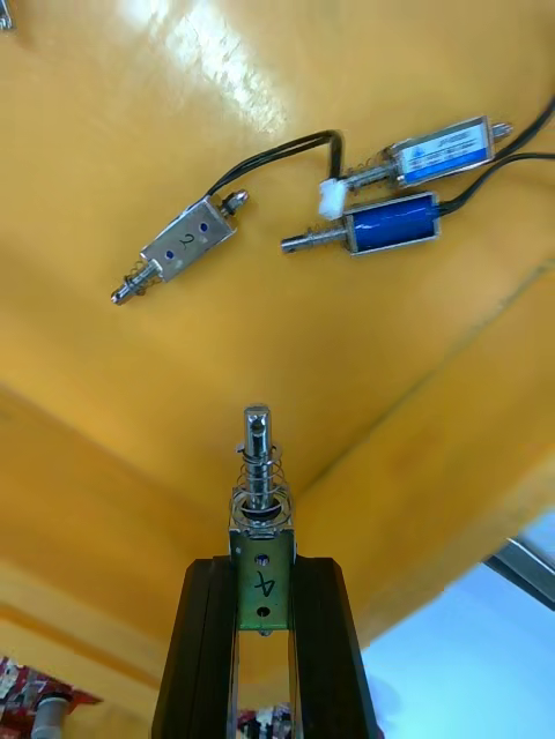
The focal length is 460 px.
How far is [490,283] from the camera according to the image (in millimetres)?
173

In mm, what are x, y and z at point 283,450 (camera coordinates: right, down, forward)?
(8, 41, 201)

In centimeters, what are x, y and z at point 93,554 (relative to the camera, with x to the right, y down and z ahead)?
(-6.1, 6.9, 15.8)

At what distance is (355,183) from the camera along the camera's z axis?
5.73 inches

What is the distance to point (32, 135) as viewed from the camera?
149 mm

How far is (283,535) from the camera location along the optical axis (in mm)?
97

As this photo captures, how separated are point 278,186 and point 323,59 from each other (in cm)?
4.1

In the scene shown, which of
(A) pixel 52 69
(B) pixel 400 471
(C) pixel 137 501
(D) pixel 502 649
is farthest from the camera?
(D) pixel 502 649

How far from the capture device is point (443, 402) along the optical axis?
0.174 metres

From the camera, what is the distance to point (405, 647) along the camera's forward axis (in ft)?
0.828

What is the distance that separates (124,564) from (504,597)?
0.201 metres

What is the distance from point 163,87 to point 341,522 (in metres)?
0.168

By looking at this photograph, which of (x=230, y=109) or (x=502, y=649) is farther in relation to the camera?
(x=502, y=649)

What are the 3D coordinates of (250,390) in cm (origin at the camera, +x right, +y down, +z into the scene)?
(-0.7, 1.3, 18.8)

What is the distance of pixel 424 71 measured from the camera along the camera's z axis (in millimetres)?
145

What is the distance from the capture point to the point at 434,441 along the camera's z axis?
165 millimetres

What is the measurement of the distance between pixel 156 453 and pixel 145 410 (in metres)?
0.022

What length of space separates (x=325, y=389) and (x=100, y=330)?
9.3 cm

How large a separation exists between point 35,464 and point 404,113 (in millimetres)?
181

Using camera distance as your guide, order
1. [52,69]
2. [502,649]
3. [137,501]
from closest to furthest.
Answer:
[52,69], [137,501], [502,649]

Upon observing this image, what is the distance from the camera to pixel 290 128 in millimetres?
150

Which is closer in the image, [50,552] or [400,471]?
[50,552]
